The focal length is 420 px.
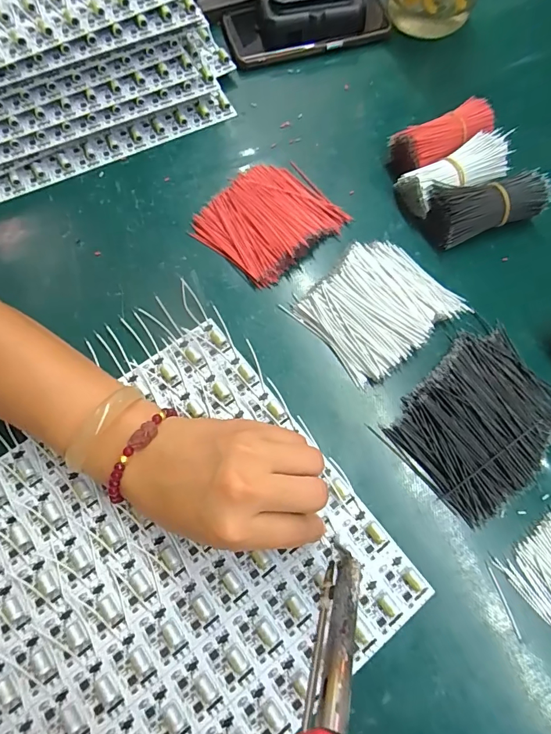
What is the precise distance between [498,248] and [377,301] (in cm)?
12.5

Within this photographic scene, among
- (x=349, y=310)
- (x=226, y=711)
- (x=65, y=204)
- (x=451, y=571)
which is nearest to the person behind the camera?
(x=226, y=711)

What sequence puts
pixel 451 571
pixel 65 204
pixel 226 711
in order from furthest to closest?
pixel 65 204
pixel 451 571
pixel 226 711

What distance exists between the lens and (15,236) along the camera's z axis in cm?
35.1

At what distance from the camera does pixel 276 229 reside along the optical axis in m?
0.340

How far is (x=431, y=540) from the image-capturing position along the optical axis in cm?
27.7

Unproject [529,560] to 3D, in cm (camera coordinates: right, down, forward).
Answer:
(16.5, 12.6, 27.2)

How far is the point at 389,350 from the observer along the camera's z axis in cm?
30.7

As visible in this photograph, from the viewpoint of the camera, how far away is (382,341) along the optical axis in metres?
0.309

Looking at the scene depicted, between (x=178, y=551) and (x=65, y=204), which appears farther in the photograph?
(x=65, y=204)

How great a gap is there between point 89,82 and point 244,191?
16.7 cm

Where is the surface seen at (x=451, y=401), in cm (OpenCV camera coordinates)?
(12.2, 2.4, 29.0)

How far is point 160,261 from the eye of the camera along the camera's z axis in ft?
1.135

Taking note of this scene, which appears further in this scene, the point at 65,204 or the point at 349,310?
the point at 65,204

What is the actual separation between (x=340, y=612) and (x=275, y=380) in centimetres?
15.7

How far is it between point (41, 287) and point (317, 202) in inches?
9.24

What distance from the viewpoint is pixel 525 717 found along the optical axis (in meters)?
0.245

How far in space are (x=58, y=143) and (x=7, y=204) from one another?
6.9cm

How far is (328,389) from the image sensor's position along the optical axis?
12.20 inches

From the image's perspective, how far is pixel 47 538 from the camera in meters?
0.271

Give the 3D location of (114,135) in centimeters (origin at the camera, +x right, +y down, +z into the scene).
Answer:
(-14.6, -21.1, 37.9)

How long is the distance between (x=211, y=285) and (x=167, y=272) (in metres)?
0.039
